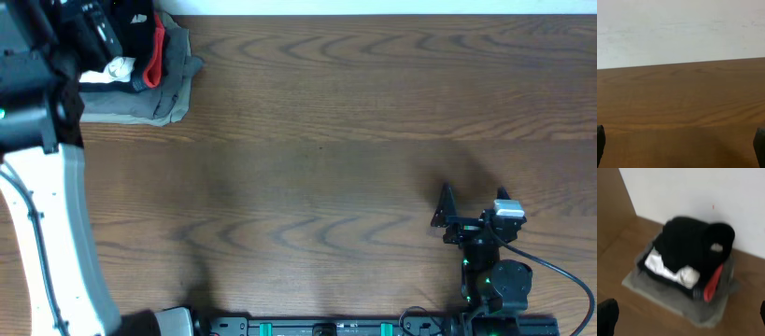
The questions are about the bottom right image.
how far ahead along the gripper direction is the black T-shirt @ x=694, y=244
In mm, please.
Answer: The black T-shirt @ x=694, y=244 is 336 millimetres ahead.
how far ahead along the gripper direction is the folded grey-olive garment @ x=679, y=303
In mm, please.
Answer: The folded grey-olive garment @ x=679, y=303 is 250 millimetres ahead.
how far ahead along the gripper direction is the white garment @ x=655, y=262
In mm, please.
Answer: The white garment @ x=655, y=262 is 329 millimetres ahead.
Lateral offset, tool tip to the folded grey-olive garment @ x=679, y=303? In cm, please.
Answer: 3.1 centimetres left, approximately.
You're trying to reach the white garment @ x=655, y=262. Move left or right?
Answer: The white garment @ x=655, y=262? left.
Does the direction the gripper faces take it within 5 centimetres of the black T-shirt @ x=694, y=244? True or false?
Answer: false
